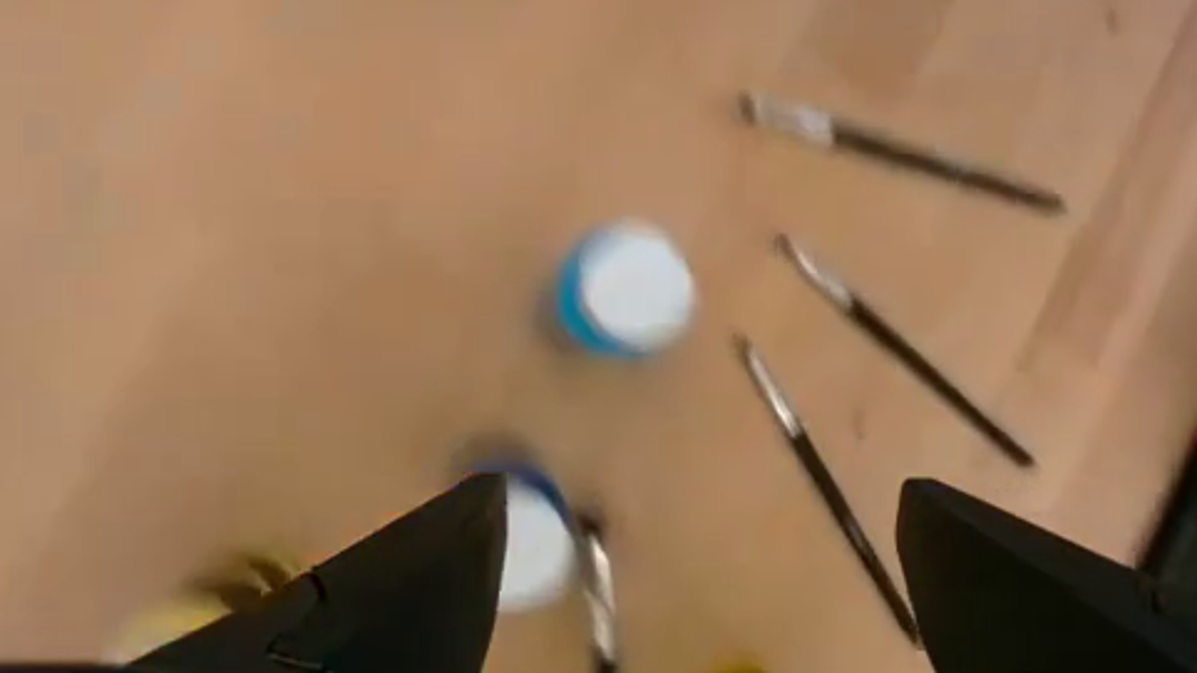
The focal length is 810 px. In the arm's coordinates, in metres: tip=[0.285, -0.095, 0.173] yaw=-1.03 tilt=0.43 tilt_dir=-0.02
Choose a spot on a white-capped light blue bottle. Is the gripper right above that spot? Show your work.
White-capped light blue bottle: at (624, 289)
Where the gripper would land: (534, 431)
Gap right in the image ≈ 0.008 m
Gap up in the image ≈ 0.039 m
Image right, in the arm's axes = (cos(yaw), sin(yaw)) = (cos(-1.03), sin(-1.03)) = (0.515, -0.857)
Image up, in the arm's axes = (-sin(yaw), cos(yaw)) = (0.857, 0.515)
Move = gap right * image right + gap up * image up = 0.008 * (0.515, -0.857) + 0.039 * (0.857, 0.515) = (0.038, 0.013) m
Goal = tip + move = (0.285, -0.095) + (0.038, 0.013) = (0.323, -0.082) m
Distance to move = sqrt(0.038^2 + 0.013^2) = 0.040 m
Lined up (within 0.02 m)? 0.040 >= 0.02, so no
